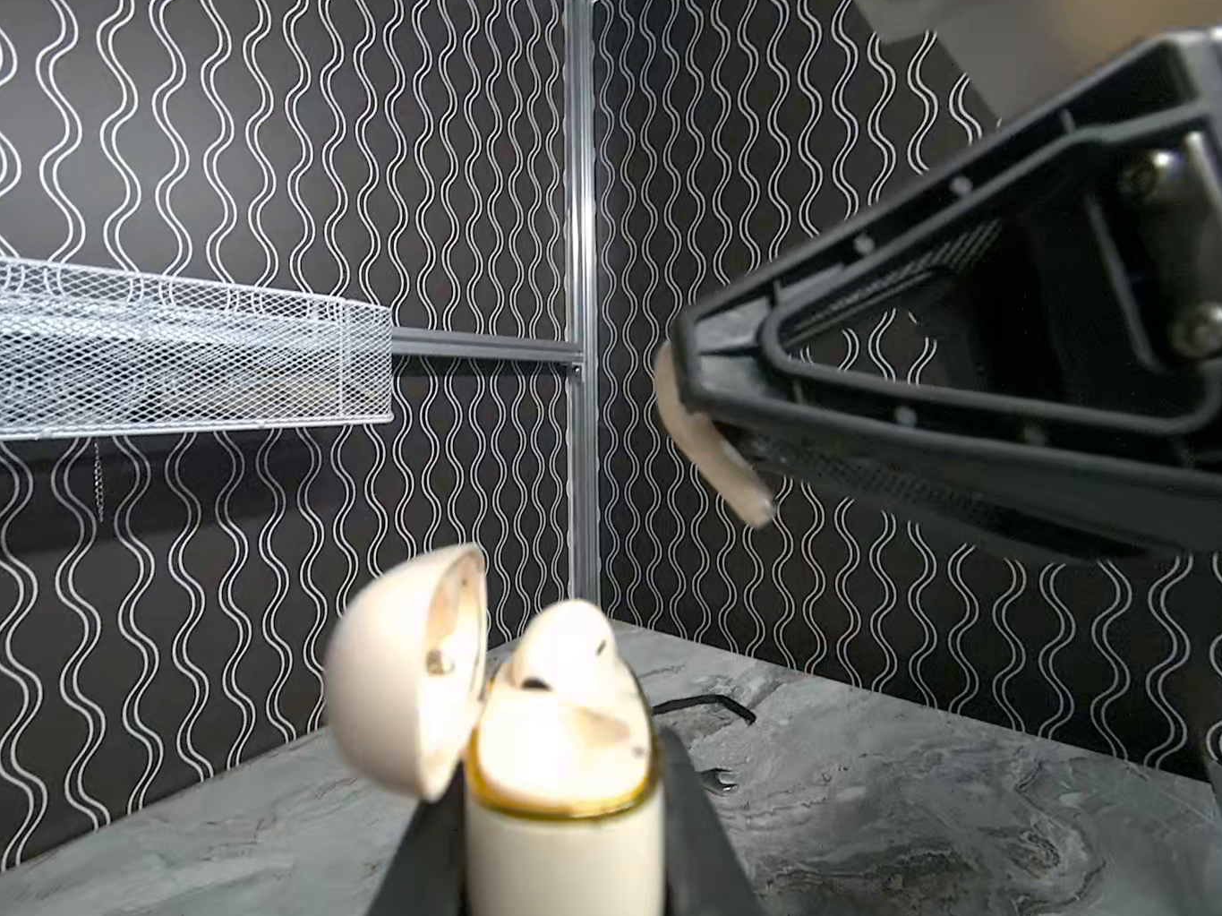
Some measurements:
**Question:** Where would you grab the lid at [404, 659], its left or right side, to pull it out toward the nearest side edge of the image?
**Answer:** left

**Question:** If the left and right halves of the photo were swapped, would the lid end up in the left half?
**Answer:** no

